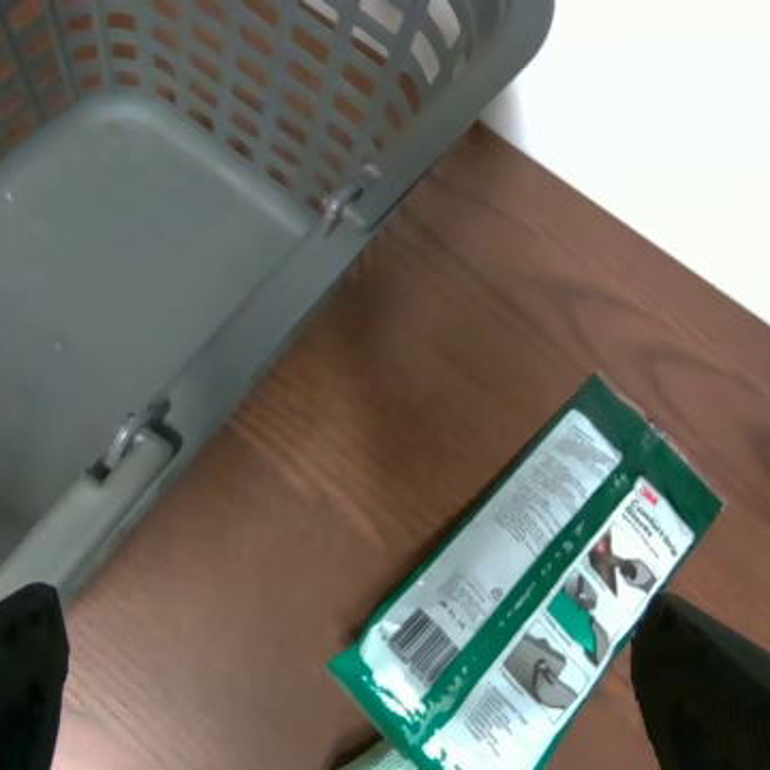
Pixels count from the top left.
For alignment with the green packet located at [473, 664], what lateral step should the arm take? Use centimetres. Right: 7.1 centimetres
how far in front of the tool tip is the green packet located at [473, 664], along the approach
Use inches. Approx. 9.3 inches
